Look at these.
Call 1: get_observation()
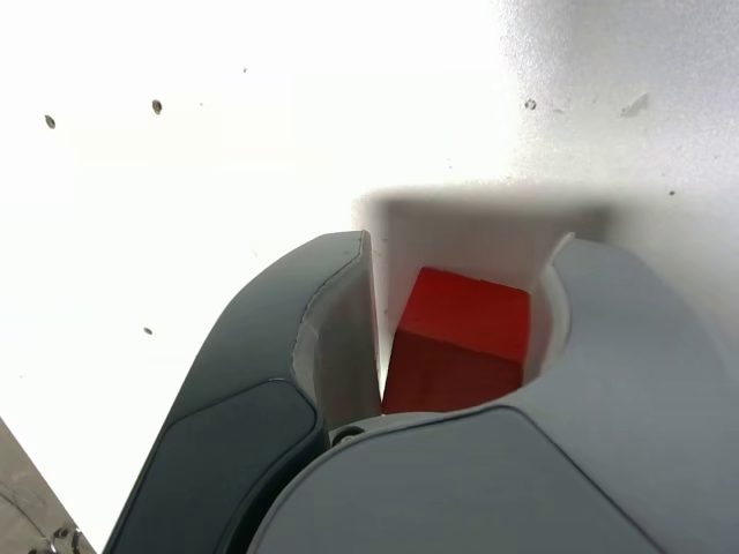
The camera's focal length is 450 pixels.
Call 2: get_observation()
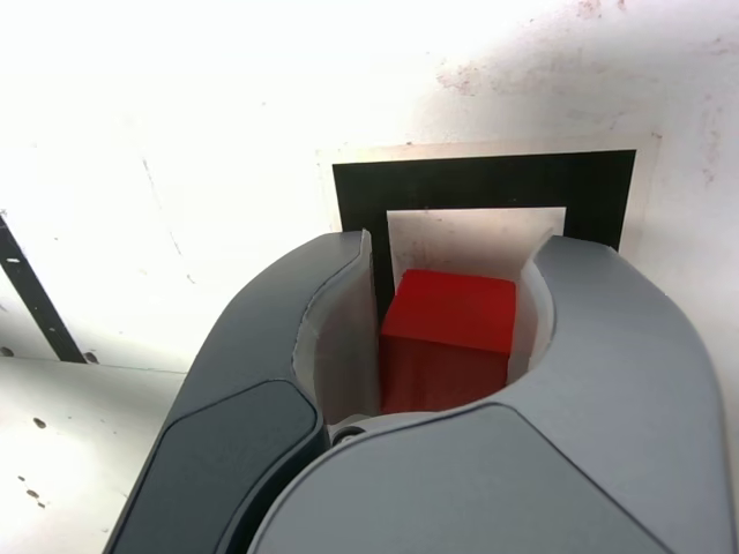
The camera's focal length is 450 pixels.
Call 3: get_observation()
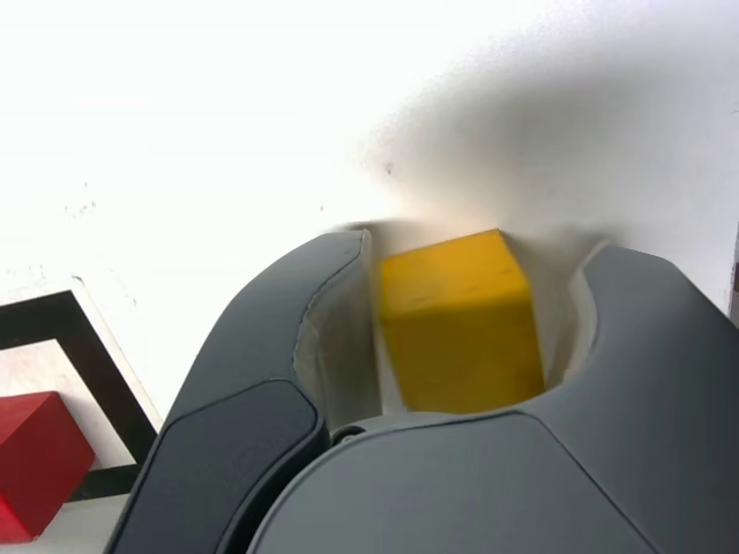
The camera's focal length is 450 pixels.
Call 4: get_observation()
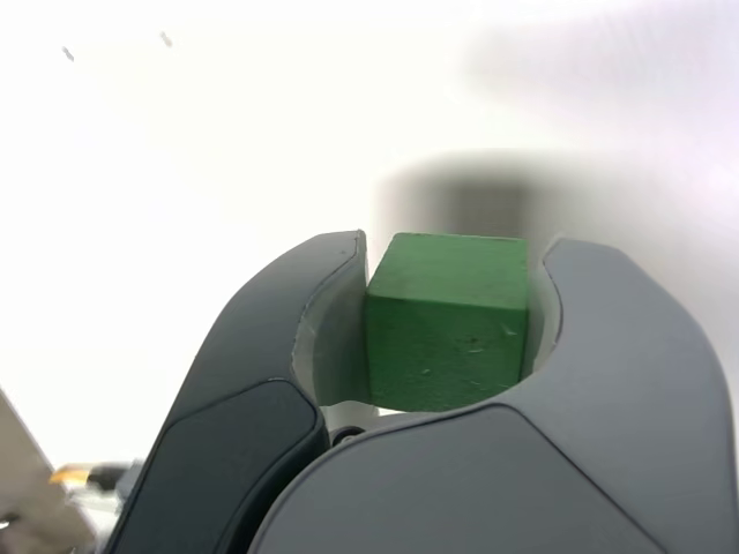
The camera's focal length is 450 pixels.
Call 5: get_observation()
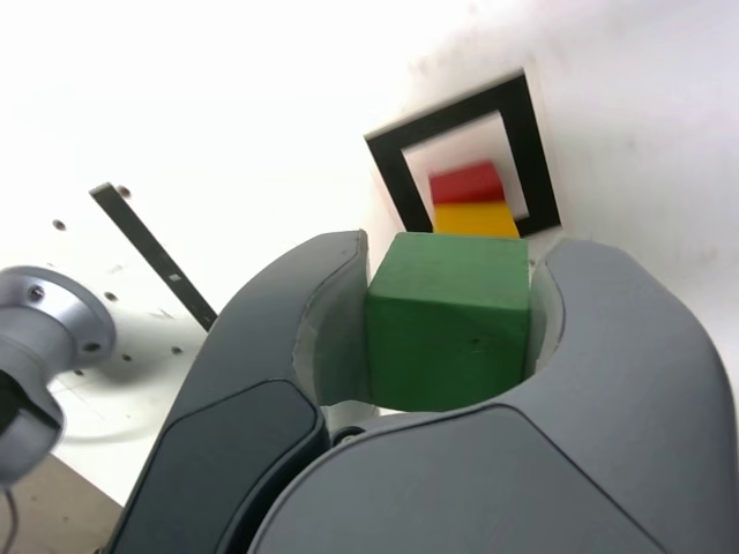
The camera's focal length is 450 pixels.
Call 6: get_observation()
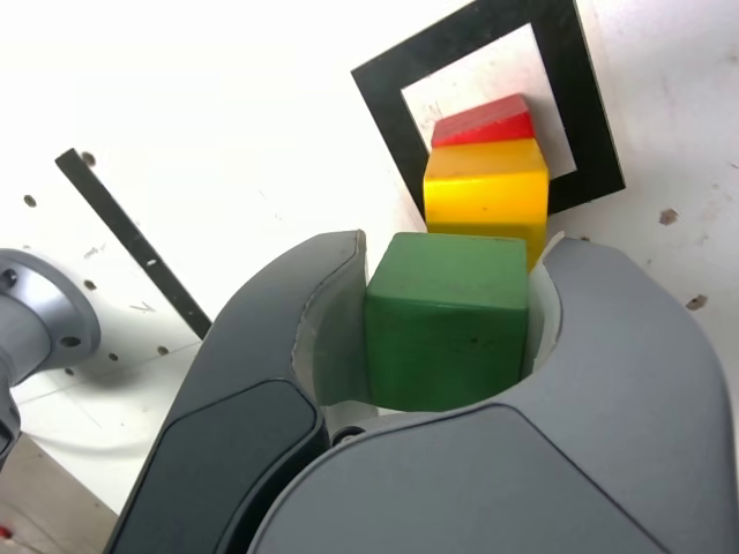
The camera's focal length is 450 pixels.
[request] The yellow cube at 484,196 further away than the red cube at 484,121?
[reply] no
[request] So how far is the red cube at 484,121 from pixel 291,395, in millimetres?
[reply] The segment joining the red cube at 484,121 and pixel 291,395 has a length of 149 millimetres.
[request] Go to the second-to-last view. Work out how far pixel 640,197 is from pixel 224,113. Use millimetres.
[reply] The actual distance between pixel 640,197 and pixel 224,113 is close to 265 millimetres.
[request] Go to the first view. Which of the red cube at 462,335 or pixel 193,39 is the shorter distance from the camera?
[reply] Comparing the red cube at 462,335 with pixel 193,39, the nearer to the camera is the red cube at 462,335.
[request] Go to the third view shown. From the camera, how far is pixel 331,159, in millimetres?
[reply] From where the picture was taken, pixel 331,159 is about 142 millimetres away.
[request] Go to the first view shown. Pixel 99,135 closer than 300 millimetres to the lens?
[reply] yes
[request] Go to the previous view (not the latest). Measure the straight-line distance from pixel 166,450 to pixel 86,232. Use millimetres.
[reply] Straight-line distance, pixel 166,450 to pixel 86,232: 321 millimetres.
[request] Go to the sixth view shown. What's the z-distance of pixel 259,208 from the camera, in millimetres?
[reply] The depth of pixel 259,208 is 262 millimetres.
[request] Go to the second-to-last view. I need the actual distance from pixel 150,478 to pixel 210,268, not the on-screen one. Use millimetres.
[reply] The straight-line distance between pixel 150,478 and pixel 210,268 is 291 millimetres.
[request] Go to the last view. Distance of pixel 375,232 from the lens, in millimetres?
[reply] The camera's distance to pixel 375,232 comes out to 255 millimetres.
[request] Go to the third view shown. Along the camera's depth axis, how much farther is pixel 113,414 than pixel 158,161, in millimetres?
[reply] Pixel 113,414 sits deeper in the scene than pixel 158,161, by 49 millimetres.
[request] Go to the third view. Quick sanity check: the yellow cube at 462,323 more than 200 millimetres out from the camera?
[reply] no
